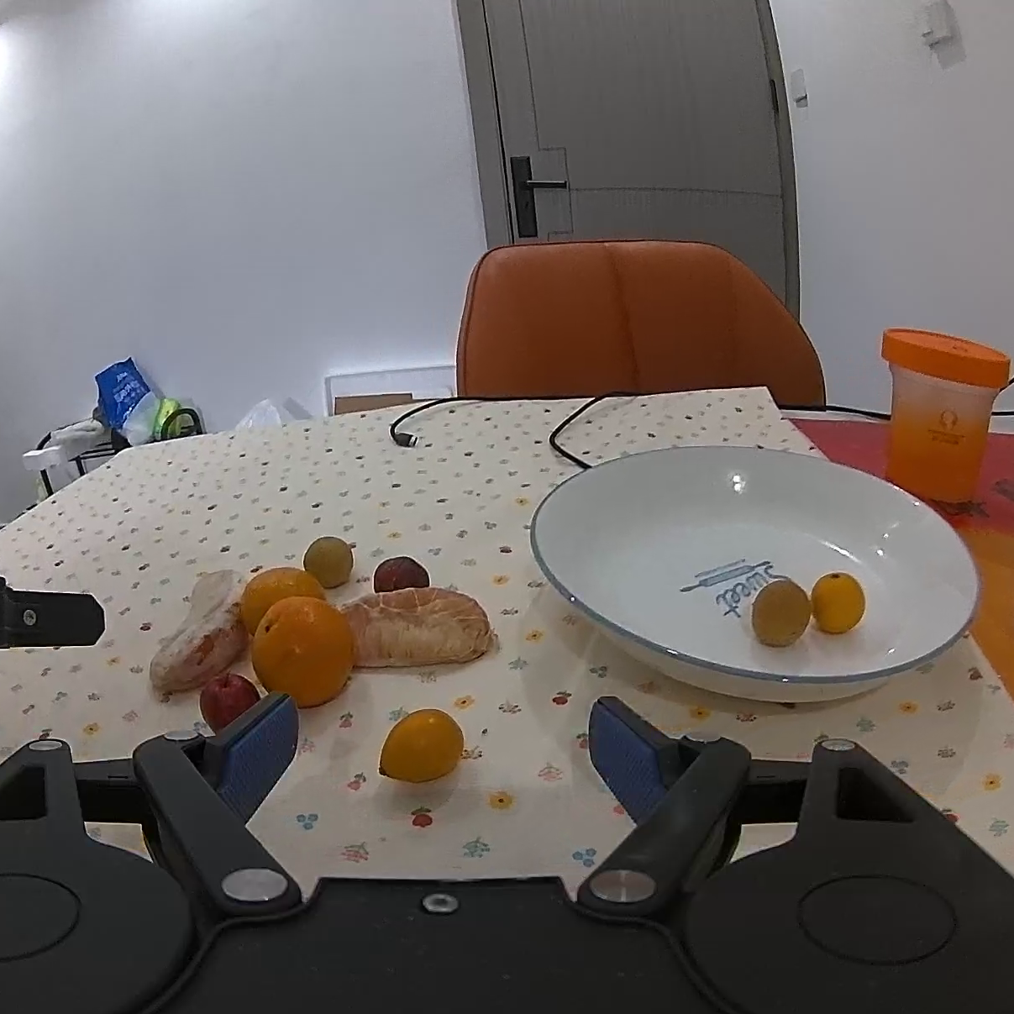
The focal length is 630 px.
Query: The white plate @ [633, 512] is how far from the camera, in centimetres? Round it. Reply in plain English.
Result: Relative to the camera, the white plate @ [633, 512] sits at a depth of 31 centimetres.
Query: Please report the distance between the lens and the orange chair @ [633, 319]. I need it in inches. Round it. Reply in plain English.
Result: From the lens, the orange chair @ [633, 319] is about 28 inches away.
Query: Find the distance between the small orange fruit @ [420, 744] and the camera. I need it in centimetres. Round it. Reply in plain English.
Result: Looking through the camera, the small orange fruit @ [420, 744] is about 19 centimetres away.
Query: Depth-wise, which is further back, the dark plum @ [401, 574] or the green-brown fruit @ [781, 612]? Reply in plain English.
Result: For the dark plum @ [401, 574] versus the green-brown fruit @ [781, 612], the deeper object is the dark plum.
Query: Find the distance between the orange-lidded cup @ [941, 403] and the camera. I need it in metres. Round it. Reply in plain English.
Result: The estimated depth of the orange-lidded cup @ [941, 403] from the camera is 0.30 metres.
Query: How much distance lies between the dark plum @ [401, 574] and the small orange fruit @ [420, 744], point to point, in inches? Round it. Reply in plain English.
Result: In the real scene, the dark plum @ [401, 574] and the small orange fruit @ [420, 744] are separated by 4 inches, point to point.
